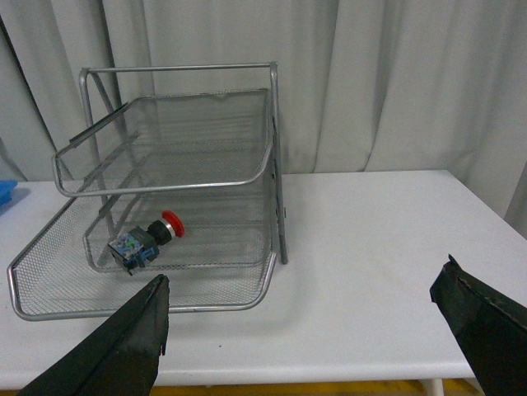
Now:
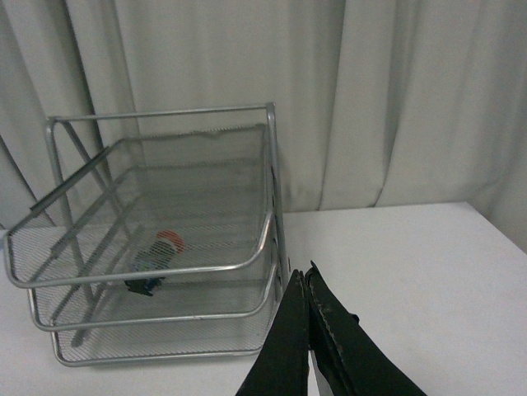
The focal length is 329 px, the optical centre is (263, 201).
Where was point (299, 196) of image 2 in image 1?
[296, 158]
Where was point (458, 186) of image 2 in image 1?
[439, 153]
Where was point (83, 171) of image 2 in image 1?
[108, 118]
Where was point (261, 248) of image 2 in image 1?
[263, 171]
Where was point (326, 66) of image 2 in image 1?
[323, 37]
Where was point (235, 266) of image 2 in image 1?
[240, 183]
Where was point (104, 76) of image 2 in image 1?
[126, 38]
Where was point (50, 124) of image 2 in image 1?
[84, 74]
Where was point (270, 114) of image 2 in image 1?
[273, 71]
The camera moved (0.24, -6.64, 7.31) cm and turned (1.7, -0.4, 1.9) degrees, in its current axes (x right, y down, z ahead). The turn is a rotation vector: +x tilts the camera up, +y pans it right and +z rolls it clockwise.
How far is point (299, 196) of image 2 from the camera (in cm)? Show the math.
In image 1: (296, 158)
Lens distortion: small
Corrected for the turn = (296, 158) rotated by (-1.7, 0.4, -1.9) degrees = (297, 167)
Shift in y = 167 - 196 = -29 px
Pixels from centre = 167 - 201 = -34 px
Depth = (focal length · move down - pixels from centre · move ahead) / shift = (329 · (-6.64) - (-34) · 7.31) / (-29) = (-2184.56 - (-248.54)) / (-29) = -1936.02 / (-29) = 66.8 cm
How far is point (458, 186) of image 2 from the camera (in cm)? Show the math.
In image 1: (439, 153)
Lens distortion: small
Corrected for the turn = (439, 153) rotated by (-1.7, 0.4, -1.9) degrees = (440, 157)
Shift in y = 157 - 186 = -29 px
Pixels from centre = 157 - 201 = -44 px
Depth = (focal length · move down - pixels from centre · move ahead) / shift = (329 · (-6.64) - (-44) · 7.31) / (-29) = (-2184.56 - (-321.64)) / (-29) = -1862.92 / (-29) = 64.2 cm
